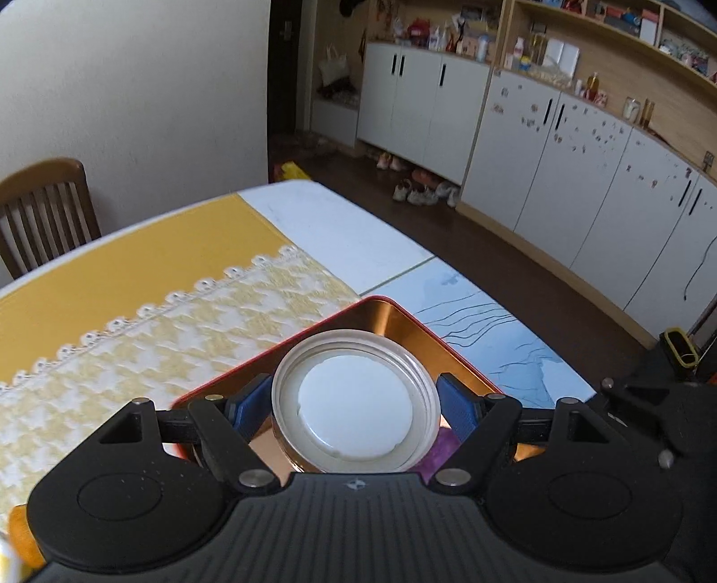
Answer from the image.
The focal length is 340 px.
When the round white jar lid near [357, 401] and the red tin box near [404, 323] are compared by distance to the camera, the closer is the round white jar lid.
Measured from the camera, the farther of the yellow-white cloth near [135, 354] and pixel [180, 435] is the yellow-white cloth near [135, 354].
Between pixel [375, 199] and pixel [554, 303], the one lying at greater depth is pixel [375, 199].
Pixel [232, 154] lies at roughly 1096 mm from the camera.
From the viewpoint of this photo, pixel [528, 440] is 87 mm away.
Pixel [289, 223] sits 427 mm from the camera.
